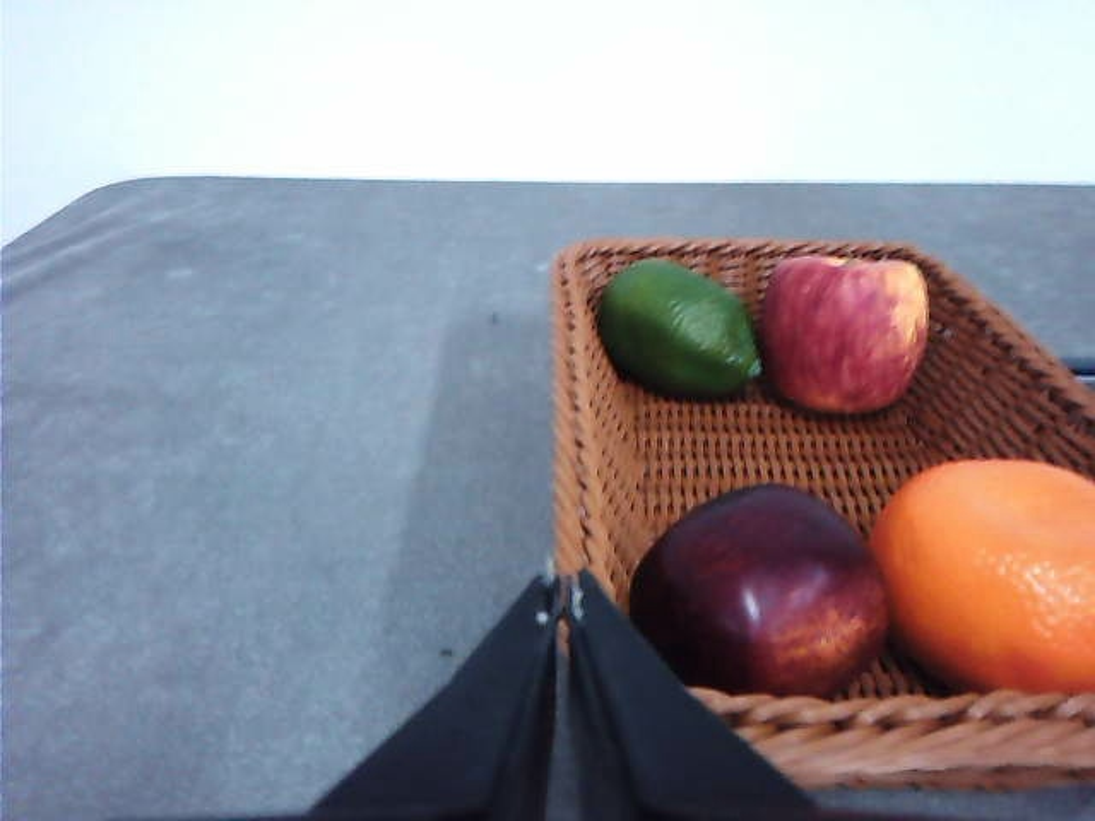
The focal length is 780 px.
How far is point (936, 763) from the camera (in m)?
0.159
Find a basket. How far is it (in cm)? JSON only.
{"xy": [640, 457], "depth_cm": 33.2}
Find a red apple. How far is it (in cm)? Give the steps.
Position in the image: (846, 320)
Opposite edges: (840, 411), (847, 259)
Size in the image = √((847 − 840)² + (411 − 259)²) = 152 px
Physical size ≈ 6.5 cm
Distance from the camera = focal length × physical size ÷ size in the image = 780 × 6.5 ÷ 152 = 33.4 cm
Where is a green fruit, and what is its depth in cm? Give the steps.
Position in the image: (674, 329)
Opposite edges: (604, 296), (758, 373)
Size in the image = √((758 − 604)² + (373 − 296)²) = 172 px
Physical size ≈ 8.0 cm
Distance from the camera = focal length × physical size ÷ size in the image = 780 × 8.0 ÷ 172 = 36.3 cm
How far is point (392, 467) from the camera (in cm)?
34.3
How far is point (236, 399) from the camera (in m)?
0.386
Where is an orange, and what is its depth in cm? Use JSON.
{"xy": [982, 546], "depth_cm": 20.7}
